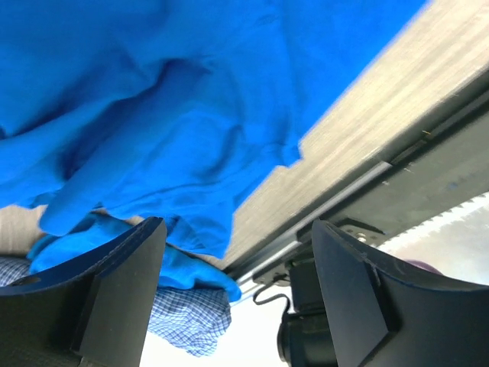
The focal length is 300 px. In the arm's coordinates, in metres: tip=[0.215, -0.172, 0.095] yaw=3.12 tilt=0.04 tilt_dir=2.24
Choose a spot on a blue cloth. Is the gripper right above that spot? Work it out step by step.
Blue cloth: pixel (182, 271)
Going straight down, the gripper lands at: (235, 124)
Offset right in the picture ≈ -0.067 m
Offset up in the picture ≈ -0.224 m
Picture right, in the arm's axes = (cos(yaw), sin(yaw)) = (cos(3.12), sin(3.12)) = (-1.000, 0.022)
Picture up, in the arm's axes = (-sin(yaw), cos(yaw)) = (-0.022, -1.000)
Move = offset right * picture right + offset up * picture up = -0.067 * (-1.000, 0.022) + (-0.224) * (-0.022, -1.000) = (0.072, 0.223) m
New position = tip + move = (0.215, -0.172) + (0.072, 0.223) = (0.287, 0.051) m
Distance to move = sqrt(0.072^2 + 0.223^2) = 0.234 m
Lined up (within 0.02 m)? 0.234 >= 0.02, so no
